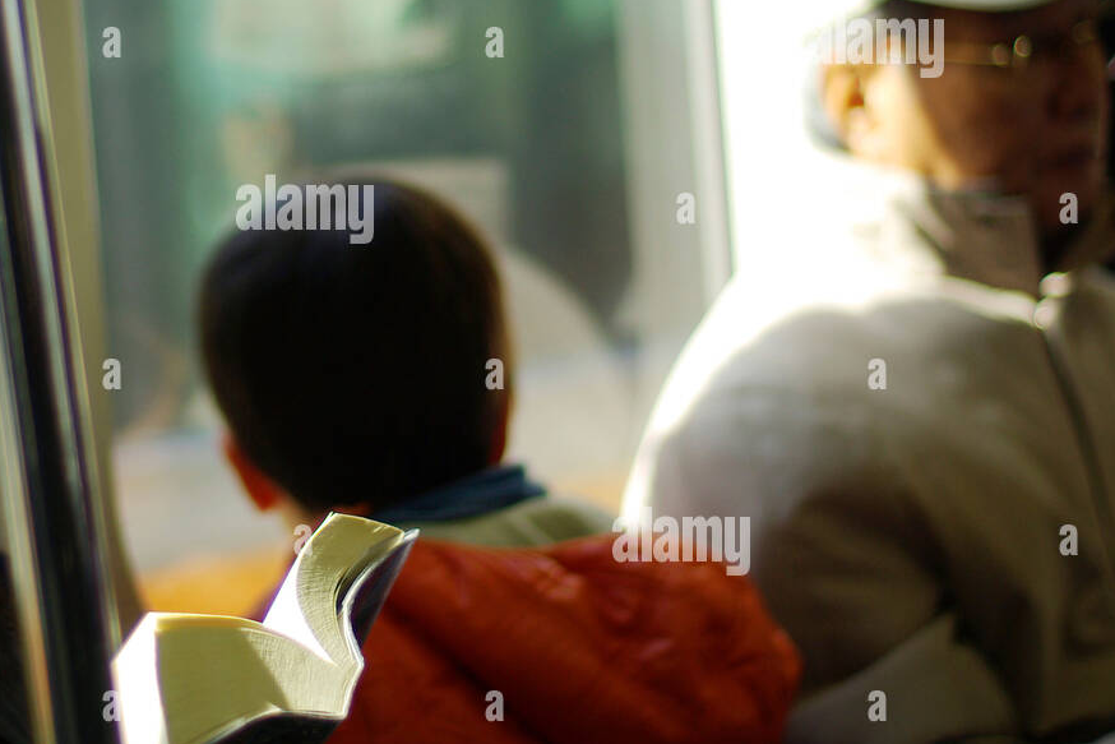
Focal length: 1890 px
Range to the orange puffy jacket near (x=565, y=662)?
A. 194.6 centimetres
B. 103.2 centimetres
B
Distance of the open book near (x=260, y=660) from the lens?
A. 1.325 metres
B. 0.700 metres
B
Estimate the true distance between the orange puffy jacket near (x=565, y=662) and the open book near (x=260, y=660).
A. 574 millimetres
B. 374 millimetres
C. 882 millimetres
B
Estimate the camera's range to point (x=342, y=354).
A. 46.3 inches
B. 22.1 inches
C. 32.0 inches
A
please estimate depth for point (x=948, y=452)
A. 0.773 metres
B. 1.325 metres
B
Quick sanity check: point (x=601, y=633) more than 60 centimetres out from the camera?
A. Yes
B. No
A
